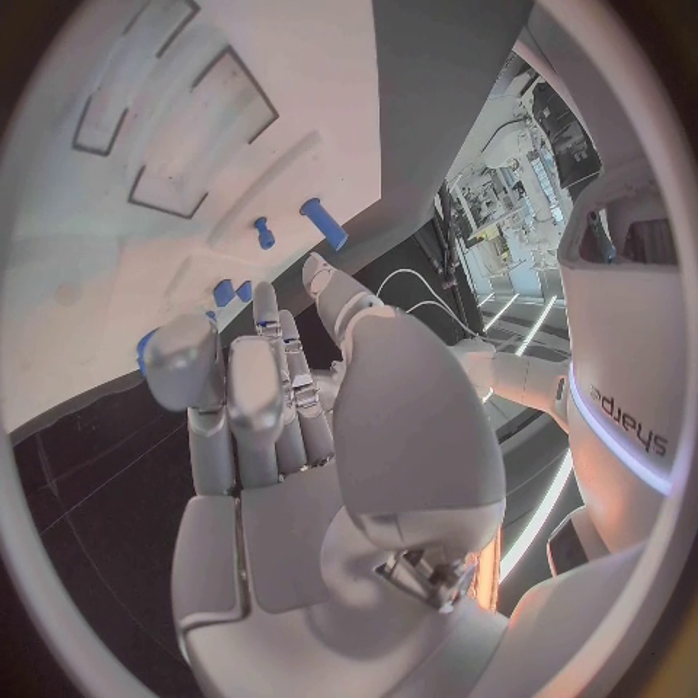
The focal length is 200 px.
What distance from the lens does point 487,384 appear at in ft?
1.257

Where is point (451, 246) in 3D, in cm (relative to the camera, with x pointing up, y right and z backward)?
(29.6, 39.5, -60.9)

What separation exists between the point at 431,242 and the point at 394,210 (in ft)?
1.473

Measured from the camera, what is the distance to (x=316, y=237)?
0.255 metres

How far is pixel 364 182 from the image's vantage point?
193 millimetres

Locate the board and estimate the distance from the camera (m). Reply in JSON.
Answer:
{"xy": [189, 175], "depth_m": 0.061}

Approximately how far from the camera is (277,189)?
0.424ft

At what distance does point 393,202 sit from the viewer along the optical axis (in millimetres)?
294

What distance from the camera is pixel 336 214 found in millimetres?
226

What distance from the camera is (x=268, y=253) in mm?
208

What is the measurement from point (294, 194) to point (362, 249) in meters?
0.346

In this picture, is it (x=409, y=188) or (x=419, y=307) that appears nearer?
(x=409, y=188)

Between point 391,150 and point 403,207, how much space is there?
0.660 ft

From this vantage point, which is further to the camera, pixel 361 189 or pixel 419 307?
pixel 419 307

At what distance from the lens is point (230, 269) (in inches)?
7.30

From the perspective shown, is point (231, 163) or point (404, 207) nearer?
point (231, 163)

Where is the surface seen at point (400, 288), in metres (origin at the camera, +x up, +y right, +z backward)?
(0.179, 0.217, -0.696)

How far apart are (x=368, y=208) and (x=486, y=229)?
11.094ft
